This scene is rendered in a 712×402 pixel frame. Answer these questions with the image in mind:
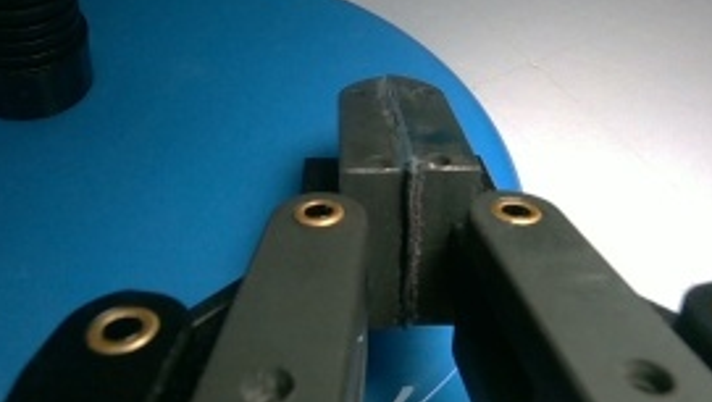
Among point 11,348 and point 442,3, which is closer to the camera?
point 11,348

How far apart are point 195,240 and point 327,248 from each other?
49 millimetres

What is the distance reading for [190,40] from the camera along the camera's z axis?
13.2 centimetres

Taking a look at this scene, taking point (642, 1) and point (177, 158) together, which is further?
point (642, 1)

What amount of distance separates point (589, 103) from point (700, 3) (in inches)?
4.28

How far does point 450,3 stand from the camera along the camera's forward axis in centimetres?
20.6

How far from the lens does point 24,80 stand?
103 millimetres

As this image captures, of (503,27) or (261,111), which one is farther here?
(503,27)

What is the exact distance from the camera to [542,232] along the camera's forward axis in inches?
2.49

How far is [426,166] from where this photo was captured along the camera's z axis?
0.07 meters

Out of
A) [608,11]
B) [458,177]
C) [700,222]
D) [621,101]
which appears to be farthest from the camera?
[608,11]

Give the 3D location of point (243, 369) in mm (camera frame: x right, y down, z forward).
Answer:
(-9, 13, 47)

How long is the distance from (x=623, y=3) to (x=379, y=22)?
0.448 ft

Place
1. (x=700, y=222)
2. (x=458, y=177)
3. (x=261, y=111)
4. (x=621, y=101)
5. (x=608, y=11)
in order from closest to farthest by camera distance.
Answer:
(x=458, y=177) < (x=261, y=111) < (x=700, y=222) < (x=621, y=101) < (x=608, y=11)

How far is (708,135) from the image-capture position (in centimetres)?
19.1

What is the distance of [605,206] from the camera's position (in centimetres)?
16.2

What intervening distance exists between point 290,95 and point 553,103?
97 millimetres

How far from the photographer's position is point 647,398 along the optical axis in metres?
0.04

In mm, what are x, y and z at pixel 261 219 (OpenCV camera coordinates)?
(-18, 3, 108)

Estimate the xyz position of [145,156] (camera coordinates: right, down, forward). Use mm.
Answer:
(-41, -9, 111)

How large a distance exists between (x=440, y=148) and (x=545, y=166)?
0.10 m

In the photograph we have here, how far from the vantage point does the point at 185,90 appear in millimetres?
123
